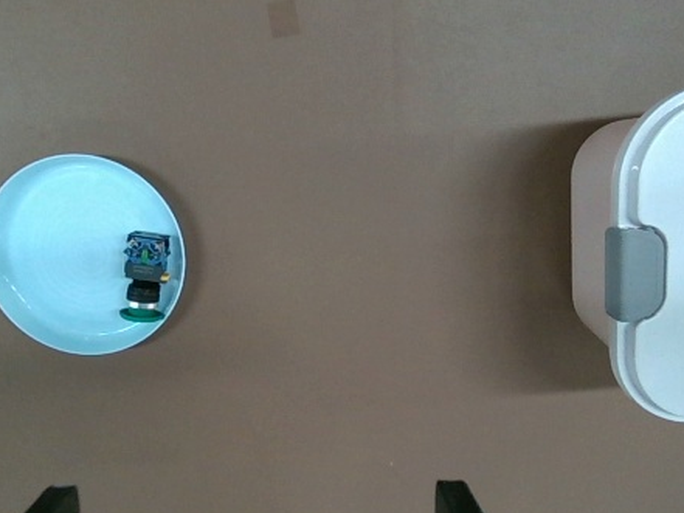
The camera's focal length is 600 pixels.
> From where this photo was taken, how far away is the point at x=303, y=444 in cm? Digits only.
59.0
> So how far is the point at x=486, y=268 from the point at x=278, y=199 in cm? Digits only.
20.2
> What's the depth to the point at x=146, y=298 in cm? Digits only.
52.5
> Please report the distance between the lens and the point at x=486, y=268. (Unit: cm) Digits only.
56.6
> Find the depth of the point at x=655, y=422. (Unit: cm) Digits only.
60.8
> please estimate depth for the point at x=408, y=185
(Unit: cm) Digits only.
54.6
